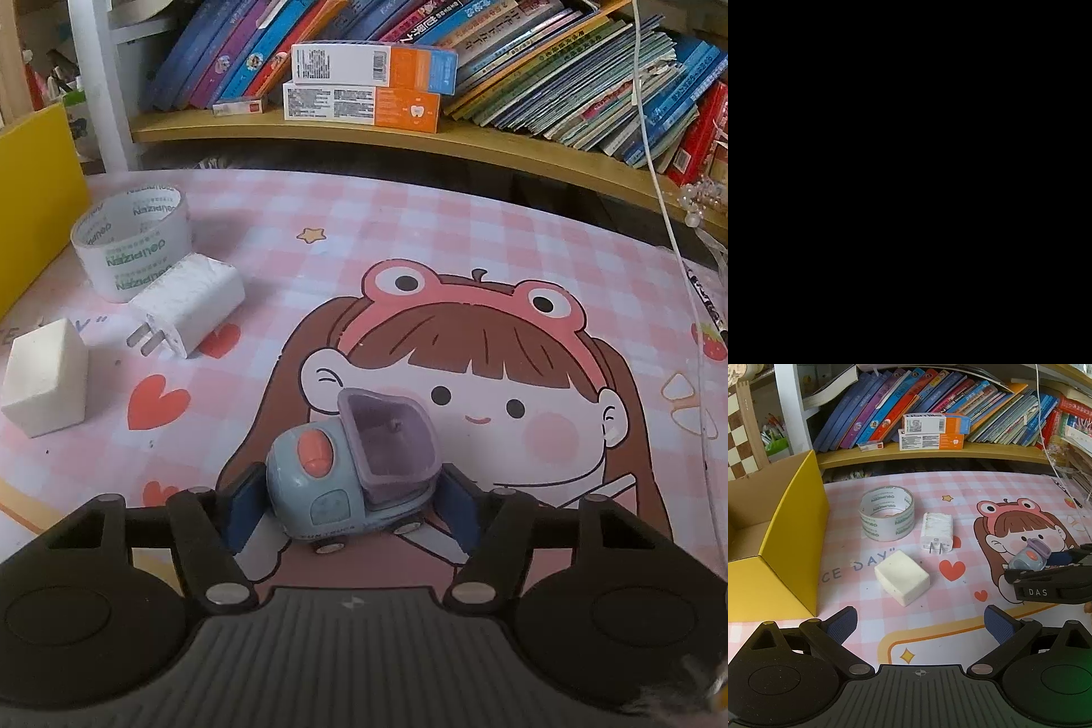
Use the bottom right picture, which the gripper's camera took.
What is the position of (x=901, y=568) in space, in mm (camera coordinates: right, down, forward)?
(-10, 25, 230)

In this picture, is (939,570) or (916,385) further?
(916,385)

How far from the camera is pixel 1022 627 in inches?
3.40

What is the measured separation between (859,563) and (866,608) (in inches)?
2.64

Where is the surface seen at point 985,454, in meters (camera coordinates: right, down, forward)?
(0.175, -0.218, 0.436)

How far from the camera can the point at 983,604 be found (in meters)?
0.226

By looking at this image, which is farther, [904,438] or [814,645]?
[904,438]

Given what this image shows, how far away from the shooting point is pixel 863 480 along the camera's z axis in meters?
0.420

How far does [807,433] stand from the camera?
34.1cm

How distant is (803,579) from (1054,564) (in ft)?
1.016

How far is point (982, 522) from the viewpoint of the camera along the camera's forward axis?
0.322 metres

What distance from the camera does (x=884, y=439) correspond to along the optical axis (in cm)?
45.0

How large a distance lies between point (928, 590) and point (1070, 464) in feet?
1.851

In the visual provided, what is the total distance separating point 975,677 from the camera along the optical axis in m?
0.053

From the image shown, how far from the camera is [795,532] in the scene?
8.02 inches

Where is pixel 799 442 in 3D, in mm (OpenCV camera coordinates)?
(-225, -212, 343)

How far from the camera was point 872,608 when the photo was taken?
22.8cm

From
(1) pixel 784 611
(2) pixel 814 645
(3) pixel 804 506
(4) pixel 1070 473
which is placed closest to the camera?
(2) pixel 814 645

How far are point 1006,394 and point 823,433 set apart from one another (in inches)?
17.90

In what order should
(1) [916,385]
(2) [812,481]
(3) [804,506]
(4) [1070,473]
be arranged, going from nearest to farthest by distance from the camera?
(3) [804,506], (2) [812,481], (1) [916,385], (4) [1070,473]

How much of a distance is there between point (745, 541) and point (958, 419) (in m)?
0.497

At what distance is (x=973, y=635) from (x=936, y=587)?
73 mm
